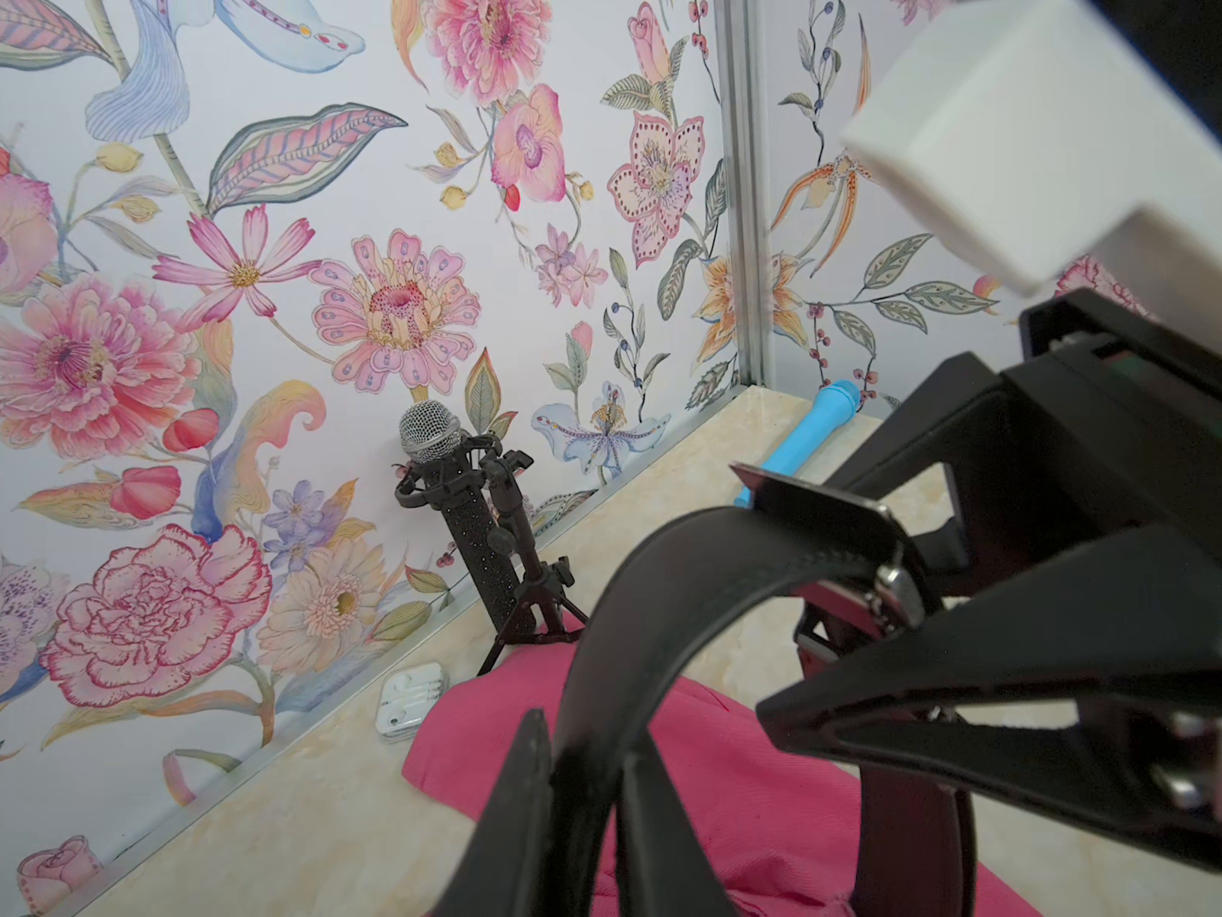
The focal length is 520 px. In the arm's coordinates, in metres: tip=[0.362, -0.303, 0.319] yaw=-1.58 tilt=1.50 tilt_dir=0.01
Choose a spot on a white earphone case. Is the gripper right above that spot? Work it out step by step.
White earphone case: at (412, 698)
Spot straight below the gripper: (584, 738)
Error right in the picture ≈ -0.221 m
Error up in the picture ≈ 0.231 m
Picture right, in the arm's axes = (cos(yaw), sin(yaw)) = (cos(-1.58), sin(-1.58)) = (-0.009, -1.000)
Picture up, in the arm's axes = (-sin(yaw), cos(yaw)) = (1.000, -0.009)
Move = error right · picture right + error up · picture up = -0.221 · (-0.009, -1.000) + 0.231 · (1.000, -0.009) = (0.233, 0.219) m
New position = tip + move = (0.362, -0.303) + (0.233, 0.219) = (0.595, -0.084) m
Length of the move = √(0.233² + 0.219²) = 0.320 m
Lined up (within 0.02 m)? 0.320 ≥ 0.02, so no
